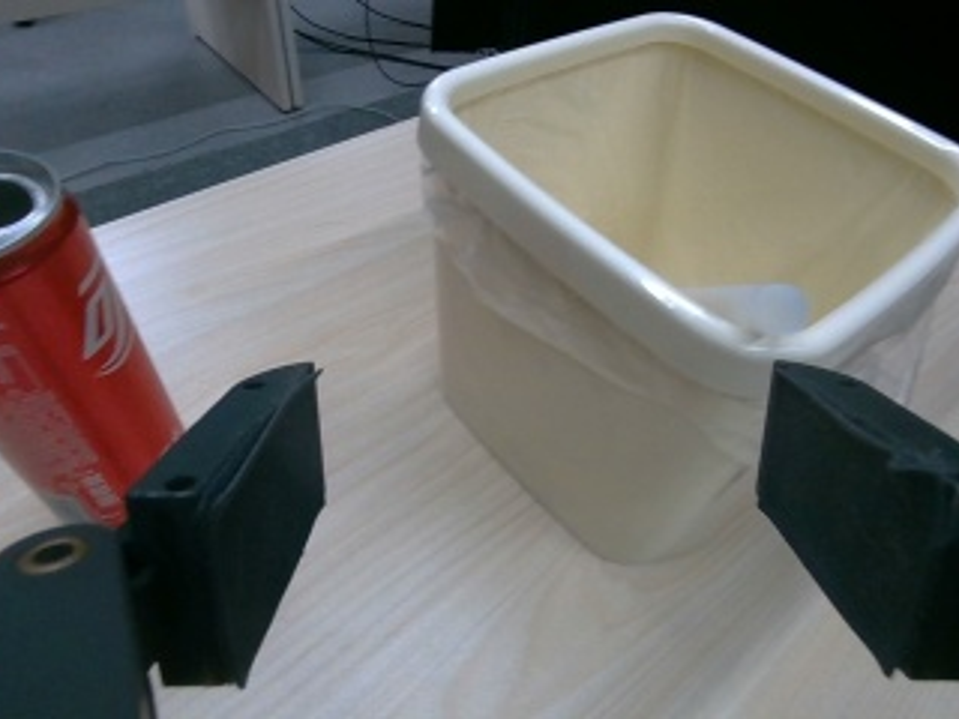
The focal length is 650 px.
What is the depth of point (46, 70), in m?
1.714
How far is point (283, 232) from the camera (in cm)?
39.7
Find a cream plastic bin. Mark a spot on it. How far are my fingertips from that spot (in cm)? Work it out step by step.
Where the fingertips would meet: pixel (553, 397), depth ≈ 11.2 cm
Cream plastic bin: pixel (660, 172), depth ≈ 32.4 cm
Forward = object depth − fingertip depth = 32.4 − 11.2 = 21.2 cm
Right of the fingertips ≈ 7.4 cm
Down from the fingertips ≈ -10.0 cm
Distance = √(forward² + right² + down²) = √(21.2² + 7.4² + (-10.0)²) = 24.6 cm
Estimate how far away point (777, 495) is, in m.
0.095
